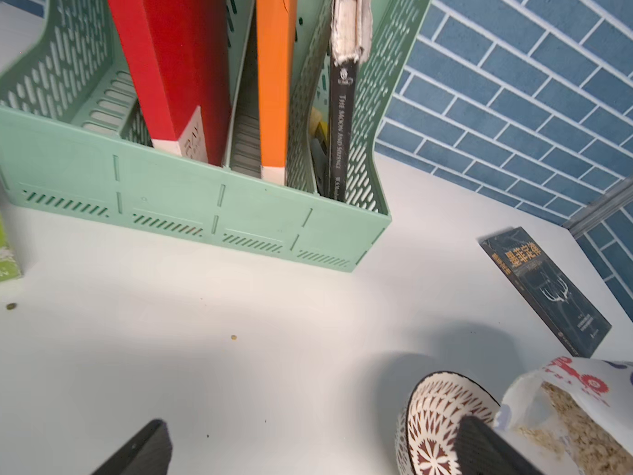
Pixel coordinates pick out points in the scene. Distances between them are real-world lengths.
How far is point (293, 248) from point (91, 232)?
0.594 feet

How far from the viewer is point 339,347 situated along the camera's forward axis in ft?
0.959

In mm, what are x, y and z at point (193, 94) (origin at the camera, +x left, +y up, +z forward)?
(101, 109, 255)

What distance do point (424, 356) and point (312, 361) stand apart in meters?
0.132

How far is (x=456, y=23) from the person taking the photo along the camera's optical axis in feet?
1.487

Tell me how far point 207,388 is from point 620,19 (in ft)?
2.275

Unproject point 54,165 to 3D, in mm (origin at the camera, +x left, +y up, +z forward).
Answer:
(198, 51, 233)

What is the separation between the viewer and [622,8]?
0.447 meters

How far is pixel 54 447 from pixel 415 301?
0.339 meters

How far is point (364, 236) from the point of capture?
318 mm

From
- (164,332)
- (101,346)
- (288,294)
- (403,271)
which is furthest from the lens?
(403,271)

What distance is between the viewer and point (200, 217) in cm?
28.1

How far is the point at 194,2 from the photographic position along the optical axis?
0.246 metres

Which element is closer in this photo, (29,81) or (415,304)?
(29,81)

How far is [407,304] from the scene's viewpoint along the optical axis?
362 mm

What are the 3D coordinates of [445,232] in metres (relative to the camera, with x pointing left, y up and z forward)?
(-0.206, 0.006, 0.494)

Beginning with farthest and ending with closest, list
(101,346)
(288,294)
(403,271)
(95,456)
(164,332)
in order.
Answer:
(403,271), (288,294), (164,332), (101,346), (95,456)

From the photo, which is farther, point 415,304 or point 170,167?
point 415,304

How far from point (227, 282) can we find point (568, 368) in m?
0.259

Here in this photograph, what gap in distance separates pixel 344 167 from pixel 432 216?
29.8 centimetres

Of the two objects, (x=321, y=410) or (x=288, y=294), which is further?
(x=288, y=294)

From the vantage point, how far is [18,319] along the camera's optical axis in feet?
0.681

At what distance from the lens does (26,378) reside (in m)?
0.191
